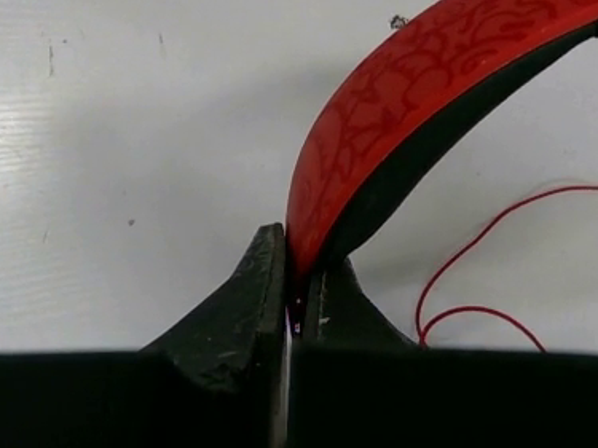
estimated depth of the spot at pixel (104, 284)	39 cm.
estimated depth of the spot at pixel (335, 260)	12 cm.
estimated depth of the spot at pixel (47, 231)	38 cm.
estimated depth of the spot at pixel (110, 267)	39 cm.
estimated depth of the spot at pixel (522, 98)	48 cm.
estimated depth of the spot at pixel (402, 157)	11 cm.
